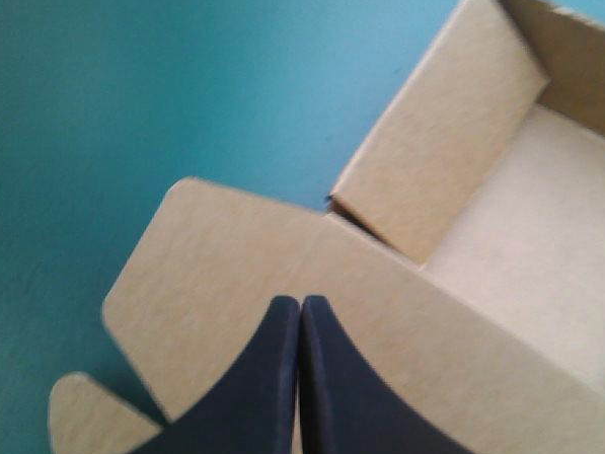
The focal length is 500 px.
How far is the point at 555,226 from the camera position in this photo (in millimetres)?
378

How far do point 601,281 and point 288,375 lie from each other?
1.159ft

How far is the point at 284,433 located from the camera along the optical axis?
0.068 metres

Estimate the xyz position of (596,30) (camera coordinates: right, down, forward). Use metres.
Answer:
(0.175, -0.117, 0.298)

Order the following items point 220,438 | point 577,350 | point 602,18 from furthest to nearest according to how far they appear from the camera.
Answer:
1. point 602,18
2. point 577,350
3. point 220,438

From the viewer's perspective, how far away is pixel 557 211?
0.381 m

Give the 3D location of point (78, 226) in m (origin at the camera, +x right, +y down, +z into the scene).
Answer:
(-0.184, -0.001, 0.412)

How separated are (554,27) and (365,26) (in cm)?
16.6

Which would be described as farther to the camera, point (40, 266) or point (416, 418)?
point (40, 266)

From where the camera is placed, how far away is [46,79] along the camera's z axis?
17.64 inches

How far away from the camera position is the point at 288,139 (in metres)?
0.414

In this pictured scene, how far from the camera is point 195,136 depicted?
0.422 metres

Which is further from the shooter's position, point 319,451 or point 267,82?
point 267,82

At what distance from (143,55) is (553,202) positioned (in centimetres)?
36.5

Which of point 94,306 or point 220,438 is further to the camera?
point 94,306

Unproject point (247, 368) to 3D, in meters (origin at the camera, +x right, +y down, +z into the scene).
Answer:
(-0.009, 0.024, 0.087)

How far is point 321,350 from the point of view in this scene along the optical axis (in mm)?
93

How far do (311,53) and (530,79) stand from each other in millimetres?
178

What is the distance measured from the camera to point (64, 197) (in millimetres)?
419

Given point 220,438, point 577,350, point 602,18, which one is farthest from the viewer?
point 602,18

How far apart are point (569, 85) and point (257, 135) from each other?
0.773 ft

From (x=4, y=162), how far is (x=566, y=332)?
0.467 metres

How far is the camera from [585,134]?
0.393 meters
